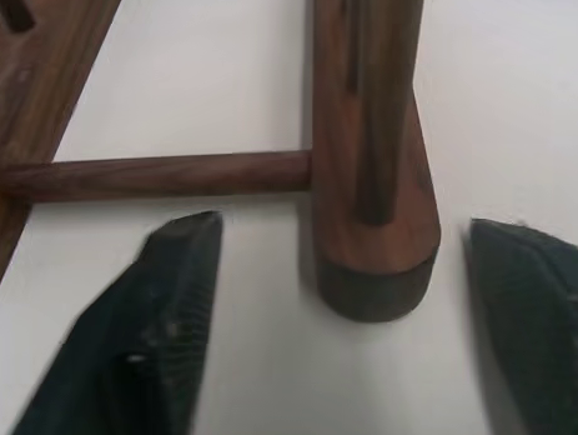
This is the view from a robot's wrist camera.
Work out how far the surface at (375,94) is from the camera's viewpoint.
6.9 centimetres
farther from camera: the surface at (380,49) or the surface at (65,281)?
the surface at (65,281)
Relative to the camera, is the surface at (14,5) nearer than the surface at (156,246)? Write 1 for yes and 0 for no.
0
